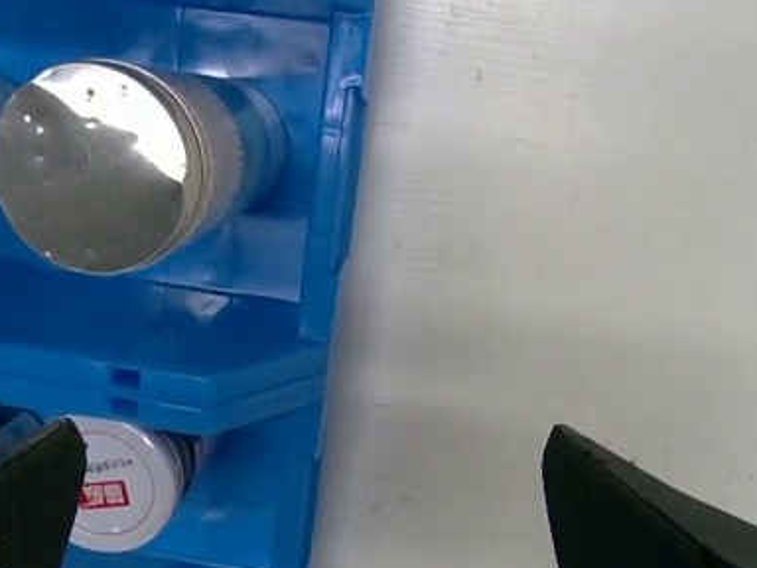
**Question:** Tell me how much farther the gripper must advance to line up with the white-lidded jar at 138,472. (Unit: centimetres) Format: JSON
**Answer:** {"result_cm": 7.0}

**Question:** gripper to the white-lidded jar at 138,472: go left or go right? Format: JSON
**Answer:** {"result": "left"}

